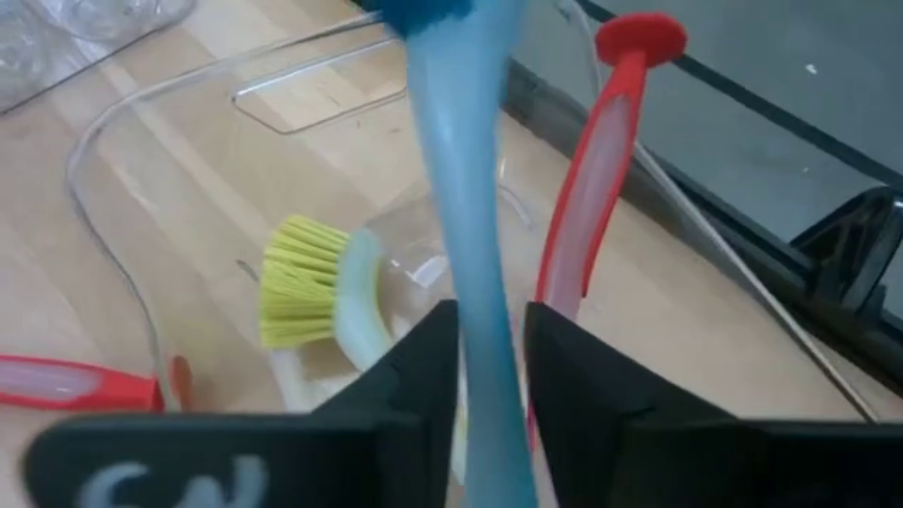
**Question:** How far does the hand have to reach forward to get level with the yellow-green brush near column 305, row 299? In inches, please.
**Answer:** approximately 3.1 in

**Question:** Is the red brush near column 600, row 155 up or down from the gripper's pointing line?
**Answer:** up

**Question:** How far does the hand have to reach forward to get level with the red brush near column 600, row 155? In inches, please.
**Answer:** approximately 1.7 in

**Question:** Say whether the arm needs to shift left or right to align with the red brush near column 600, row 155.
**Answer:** right

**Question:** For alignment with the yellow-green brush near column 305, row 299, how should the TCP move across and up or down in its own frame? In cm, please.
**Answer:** left 7.1 cm / down 3.0 cm

